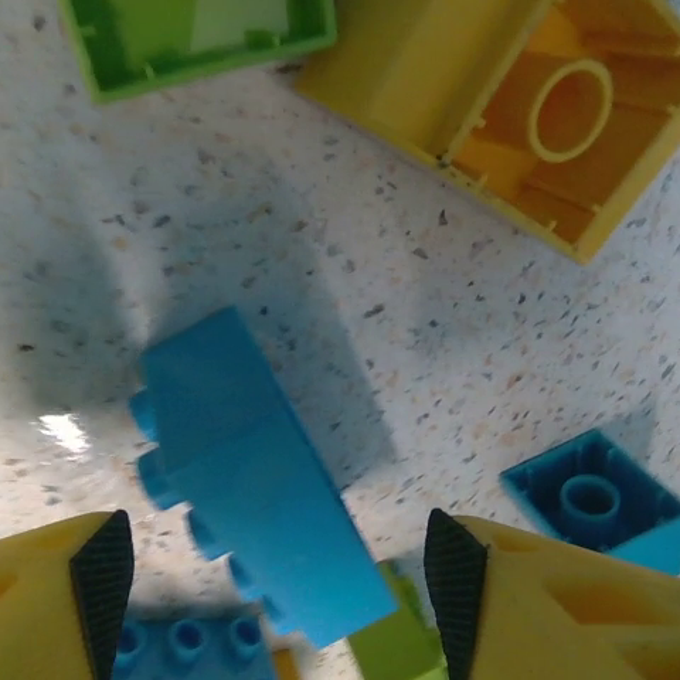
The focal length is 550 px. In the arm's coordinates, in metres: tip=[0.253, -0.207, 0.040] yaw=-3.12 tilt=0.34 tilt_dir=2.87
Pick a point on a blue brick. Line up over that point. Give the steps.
Blue brick: at (245, 482)
Spot straight below the gripper: (279, 541)
Gap right in the image ≈ -0.006 m
Gap up in the image ≈ 0.017 m
Image right, in the arm's axes = (cos(yaw), sin(yaw)) = (cos(-3.12), sin(-3.12)) = (-1.000, -0.022)
Image up, in the arm's axes = (-sin(yaw), cos(yaw)) = (0.022, -1.000)
Move = gap right × image right + gap up × image up = -0.006 × (-1.000, -0.022) + 0.017 × (0.022, -1.000) = (0.006, -0.017) m
New position = tip + move = (0.253, -0.207) + (0.006, -0.017) = (0.259, -0.224) m
Distance to move = √(0.006² + (-0.017)²) = 0.018 m
Lined up to begin with (within 0.02 m)? 0.018 < 0.02, so yes
